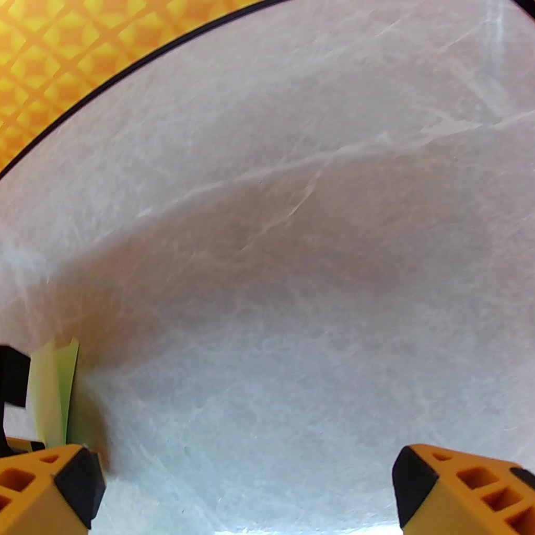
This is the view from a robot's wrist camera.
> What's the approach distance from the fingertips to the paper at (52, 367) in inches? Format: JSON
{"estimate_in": 7.3}
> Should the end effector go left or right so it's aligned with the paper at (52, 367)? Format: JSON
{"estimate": "left"}
